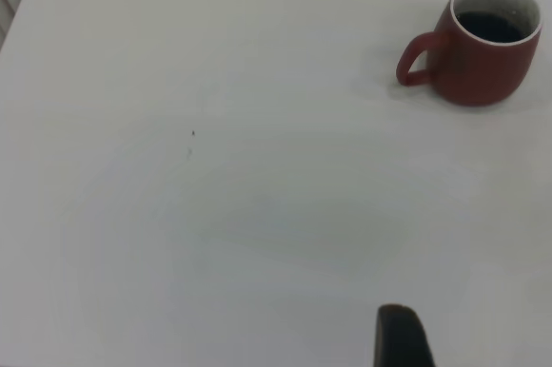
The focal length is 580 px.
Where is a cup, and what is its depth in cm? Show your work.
Location: (481, 47)
Endpoints: (436, 26), (531, 59)
Span in the image = √((531 - 436)² + (59 - 26)²) = 101 px
Real span ≈ 8.8 cm
Distance from the camera = focal length × real span / span in the image = 580 × 8.8 / 101 = 50.5 cm
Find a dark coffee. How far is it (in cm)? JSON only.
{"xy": [487, 26], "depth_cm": 54.2}
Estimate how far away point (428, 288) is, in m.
0.497
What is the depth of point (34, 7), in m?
0.649
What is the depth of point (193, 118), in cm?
57.9
